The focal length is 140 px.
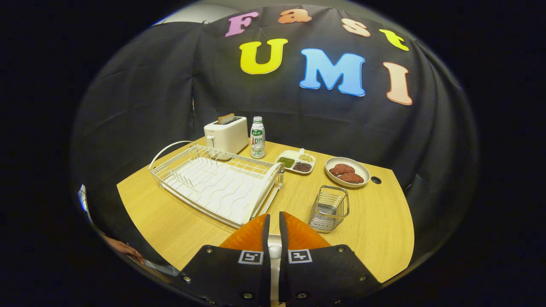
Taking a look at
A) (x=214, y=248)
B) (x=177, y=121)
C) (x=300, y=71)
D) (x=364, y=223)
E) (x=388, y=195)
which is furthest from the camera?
(x=177, y=121)

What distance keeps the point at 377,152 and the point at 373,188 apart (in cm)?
34.7

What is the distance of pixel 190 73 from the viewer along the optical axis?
2.312 feet

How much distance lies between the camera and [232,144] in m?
0.578

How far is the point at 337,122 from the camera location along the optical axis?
2.241 feet

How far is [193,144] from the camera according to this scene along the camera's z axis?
701 mm

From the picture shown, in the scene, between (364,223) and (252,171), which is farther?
(252,171)

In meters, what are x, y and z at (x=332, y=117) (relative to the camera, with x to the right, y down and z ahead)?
(0.293, -0.256, 0.680)

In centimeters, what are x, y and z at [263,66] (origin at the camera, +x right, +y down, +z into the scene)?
(-7.9, -61.8, 63.8)

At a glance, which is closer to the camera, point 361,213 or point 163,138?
point 361,213

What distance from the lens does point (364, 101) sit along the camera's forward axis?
0.576m

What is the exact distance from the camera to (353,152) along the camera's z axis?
0.720 meters

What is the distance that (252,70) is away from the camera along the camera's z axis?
66.4 cm

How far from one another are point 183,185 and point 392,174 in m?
0.926

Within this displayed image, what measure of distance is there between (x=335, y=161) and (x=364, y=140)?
0.875 feet

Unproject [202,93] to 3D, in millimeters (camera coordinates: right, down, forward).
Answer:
(-551, -552, 812)

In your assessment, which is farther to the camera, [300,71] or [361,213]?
[300,71]

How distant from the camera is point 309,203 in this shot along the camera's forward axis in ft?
1.274

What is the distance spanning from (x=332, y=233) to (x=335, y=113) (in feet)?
2.114

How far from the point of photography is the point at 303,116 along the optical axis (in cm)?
72.8

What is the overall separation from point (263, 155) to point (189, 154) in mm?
365

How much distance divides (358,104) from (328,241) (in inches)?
28.21

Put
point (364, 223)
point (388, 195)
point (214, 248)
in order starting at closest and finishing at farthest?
point (214, 248), point (364, 223), point (388, 195)
